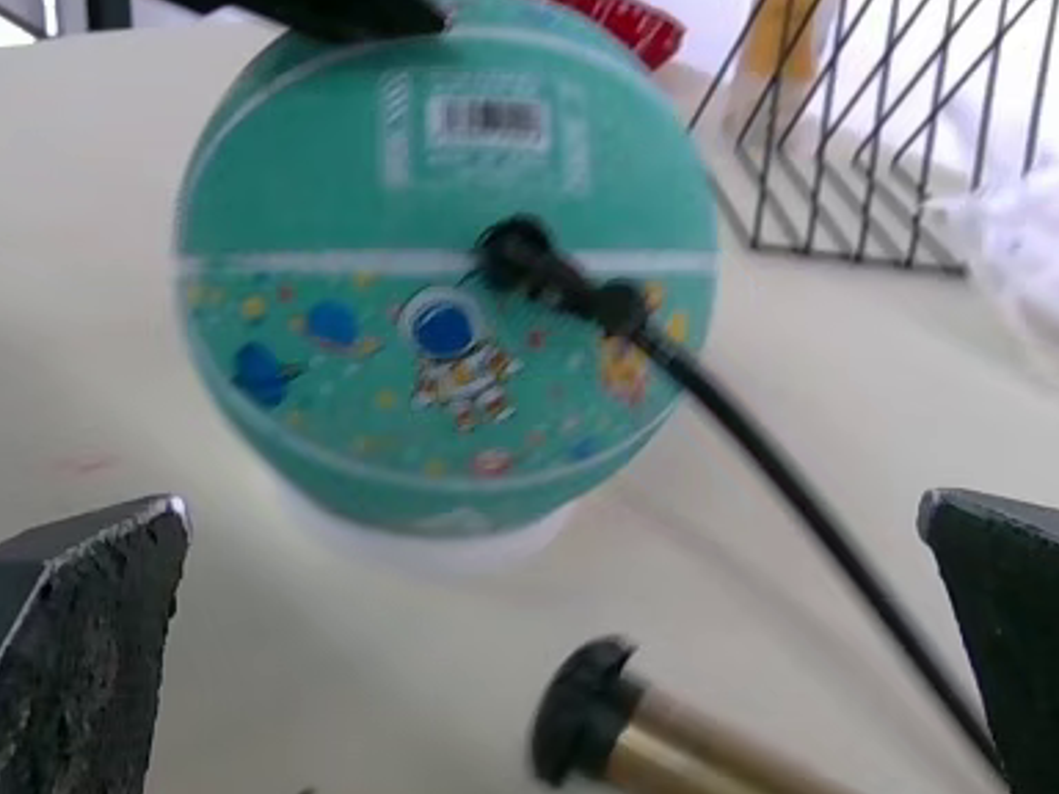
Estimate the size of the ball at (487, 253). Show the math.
Real span ≈ 15.0 cm
Opposite edges: (195, 353), (704, 180)
Span in the image = √((704 − 195)² + (353 − 180)²) = 538 px
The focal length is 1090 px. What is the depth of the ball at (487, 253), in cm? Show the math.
Depth = focal length × real span ÷ span in the image = 1090 × 15.0 ÷ 538 = 30.4 cm
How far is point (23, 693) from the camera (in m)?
0.068
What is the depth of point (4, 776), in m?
0.065
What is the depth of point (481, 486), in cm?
30.6
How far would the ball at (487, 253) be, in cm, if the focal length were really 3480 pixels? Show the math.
Depth = focal length × real span ÷ span in the image = 3480 × 15.0 ÷ 538 = 97.0 cm
